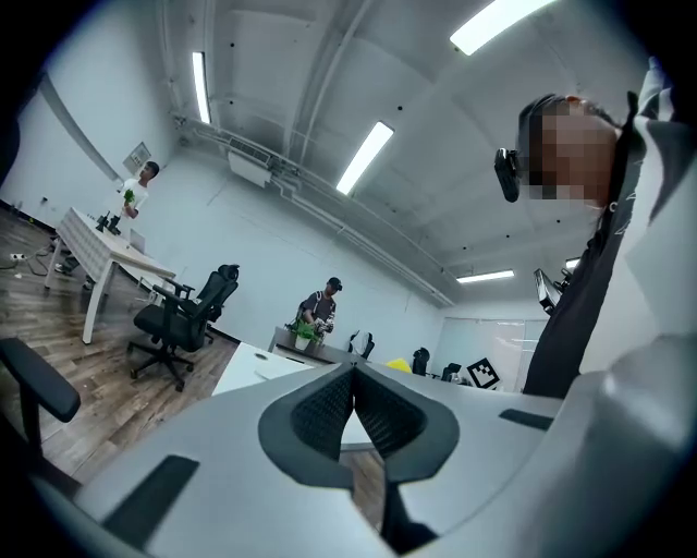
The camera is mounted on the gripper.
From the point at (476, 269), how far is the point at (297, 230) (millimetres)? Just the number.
4574

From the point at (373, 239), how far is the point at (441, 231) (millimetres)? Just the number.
1603

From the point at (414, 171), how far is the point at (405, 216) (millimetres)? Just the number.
1135

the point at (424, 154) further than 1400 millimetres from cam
yes

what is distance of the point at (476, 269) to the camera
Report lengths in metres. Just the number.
3.824

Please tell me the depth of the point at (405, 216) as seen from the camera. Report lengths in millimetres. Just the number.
3465

